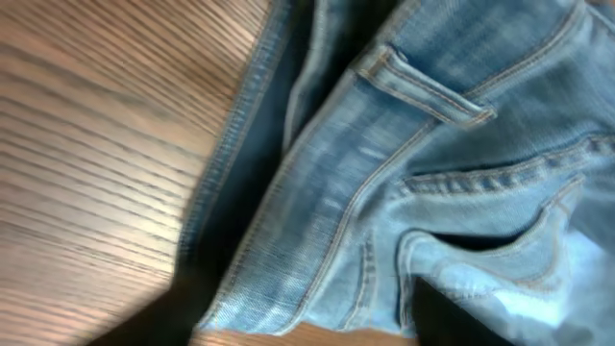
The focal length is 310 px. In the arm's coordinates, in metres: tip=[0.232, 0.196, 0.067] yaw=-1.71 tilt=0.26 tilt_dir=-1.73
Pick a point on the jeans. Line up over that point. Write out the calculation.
Jeans: at (413, 159)
Going straight down, the gripper lands at: (269, 177)
Offset right in the picture ≈ 0.069 m
Offset up in the picture ≈ 0.011 m
Picture right, in the arm's axes = (cos(yaw), sin(yaw)) = (cos(-1.71), sin(-1.71)) = (-0.139, -0.990)
Picture up, in the arm's axes = (-sin(yaw), cos(yaw)) = (0.990, -0.139)
Move = offset right * picture right + offset up * picture up = 0.069 * (-0.139, -0.990) + 0.011 * (0.990, -0.139) = (0.001, -0.070) m
New position = tip + move = (0.232, 0.196) + (0.001, -0.070) = (0.233, 0.126) m
Length of the move = sqrt(0.001^2 + (-0.070)^2) = 0.070 m
Already lined up (within 0.02 m)? 0.070 >= 0.02, so no
